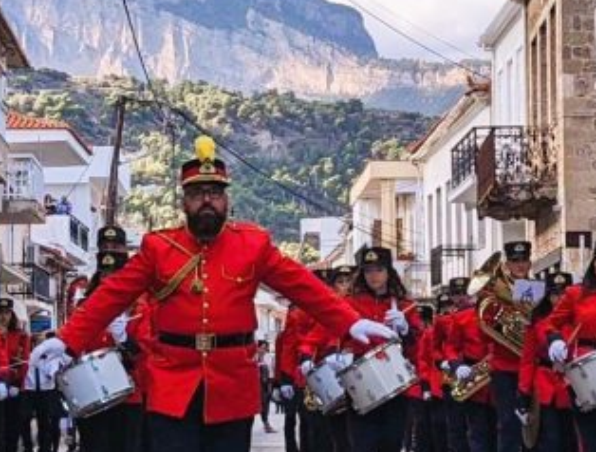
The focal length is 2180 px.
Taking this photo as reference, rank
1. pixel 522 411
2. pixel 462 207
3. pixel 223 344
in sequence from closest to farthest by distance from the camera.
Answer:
1. pixel 223 344
2. pixel 522 411
3. pixel 462 207

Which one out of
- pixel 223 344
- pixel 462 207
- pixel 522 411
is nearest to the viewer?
pixel 223 344

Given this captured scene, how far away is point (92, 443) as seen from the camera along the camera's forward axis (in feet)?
45.5

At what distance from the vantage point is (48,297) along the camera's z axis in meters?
74.0

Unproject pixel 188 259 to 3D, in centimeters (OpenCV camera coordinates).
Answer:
(-51, 15, 1014)

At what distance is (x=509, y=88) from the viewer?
50030 mm

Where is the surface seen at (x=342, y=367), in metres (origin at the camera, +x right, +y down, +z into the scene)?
(0.28, 0.90, 13.97)

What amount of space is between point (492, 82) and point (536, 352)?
3733cm

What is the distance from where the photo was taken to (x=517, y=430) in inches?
728

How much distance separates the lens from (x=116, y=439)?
46.2 feet

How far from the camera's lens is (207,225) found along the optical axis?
33.0 feet

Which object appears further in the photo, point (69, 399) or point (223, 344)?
point (69, 399)

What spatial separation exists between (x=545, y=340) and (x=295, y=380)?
2104 millimetres

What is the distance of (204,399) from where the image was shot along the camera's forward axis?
10066mm

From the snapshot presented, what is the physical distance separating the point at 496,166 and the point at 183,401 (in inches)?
1346

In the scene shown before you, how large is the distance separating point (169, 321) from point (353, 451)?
12.4 ft

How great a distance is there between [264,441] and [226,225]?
1290 inches

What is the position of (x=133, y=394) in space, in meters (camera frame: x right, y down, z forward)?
(-1.02, 1.04, 13.55)

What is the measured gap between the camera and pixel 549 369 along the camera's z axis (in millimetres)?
16102

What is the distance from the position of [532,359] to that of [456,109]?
42739 millimetres

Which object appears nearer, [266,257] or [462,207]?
[266,257]

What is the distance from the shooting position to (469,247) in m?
55.6

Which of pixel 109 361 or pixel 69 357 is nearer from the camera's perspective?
pixel 69 357
